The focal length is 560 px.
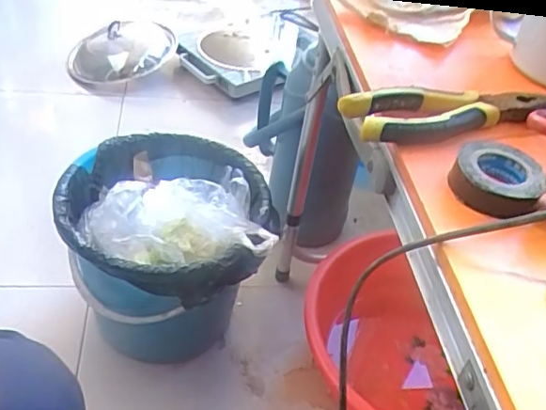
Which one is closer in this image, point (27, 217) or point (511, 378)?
point (511, 378)

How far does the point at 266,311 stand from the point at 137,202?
1.029 feet

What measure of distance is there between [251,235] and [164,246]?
4.46 inches

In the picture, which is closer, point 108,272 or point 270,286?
point 108,272

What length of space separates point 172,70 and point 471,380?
1.13m

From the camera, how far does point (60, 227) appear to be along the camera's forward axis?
71.0cm

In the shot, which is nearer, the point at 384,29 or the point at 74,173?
the point at 384,29

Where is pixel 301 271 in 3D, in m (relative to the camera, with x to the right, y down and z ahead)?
(0.047, 0.111, 0.949)

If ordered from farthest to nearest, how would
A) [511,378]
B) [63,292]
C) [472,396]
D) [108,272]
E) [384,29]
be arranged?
[63,292] → [108,272] → [384,29] → [472,396] → [511,378]

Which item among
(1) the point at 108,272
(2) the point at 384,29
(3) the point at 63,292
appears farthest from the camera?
(3) the point at 63,292

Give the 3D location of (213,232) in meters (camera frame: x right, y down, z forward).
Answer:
(-0.078, 0.036, 0.736)

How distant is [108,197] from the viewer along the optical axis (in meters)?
0.77

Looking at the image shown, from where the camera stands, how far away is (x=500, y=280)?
29.7 centimetres

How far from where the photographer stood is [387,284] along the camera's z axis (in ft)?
3.07

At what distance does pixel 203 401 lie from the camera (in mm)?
800

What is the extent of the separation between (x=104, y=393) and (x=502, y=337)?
66.2 centimetres

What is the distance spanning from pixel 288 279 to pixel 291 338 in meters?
0.12

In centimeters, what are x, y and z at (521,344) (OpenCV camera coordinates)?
(11.6, 6.5, 26.7)

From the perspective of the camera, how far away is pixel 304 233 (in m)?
1.03

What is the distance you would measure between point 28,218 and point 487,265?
3.015 ft

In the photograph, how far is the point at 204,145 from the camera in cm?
83.5

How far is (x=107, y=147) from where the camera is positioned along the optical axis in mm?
840

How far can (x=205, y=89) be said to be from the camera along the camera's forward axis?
1.26 m
